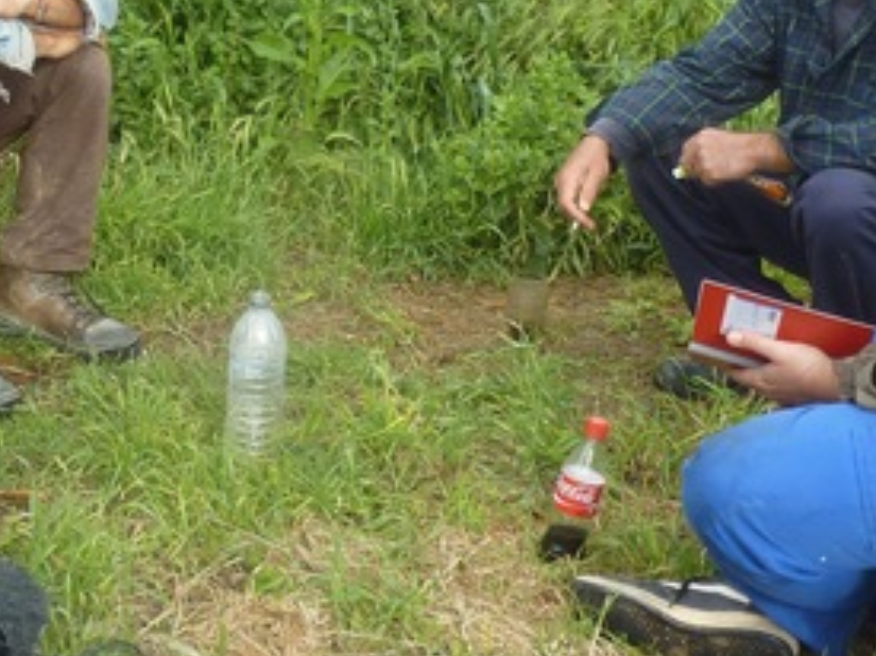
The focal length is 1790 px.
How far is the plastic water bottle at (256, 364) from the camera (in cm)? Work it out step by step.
Edge pixels: (260, 289), (252, 458)
Real span: about 37.5 cm
Span in the image = sqrt((260 - 252)^2 + (458 - 289)^2) = 169 px
Depth = focal length * real span / span in the image = 1790 * 37.5 / 169 = 397.2 cm
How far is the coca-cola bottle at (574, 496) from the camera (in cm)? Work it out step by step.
Edge pixels: (595, 415), (563, 557)
Real span: about 28.9 cm
Span in the image = sqrt((595 - 563)^2 + (557 - 415)^2) = 146 px
Depth = focal length * real span / span in the image = 1790 * 28.9 / 146 = 354.3 cm
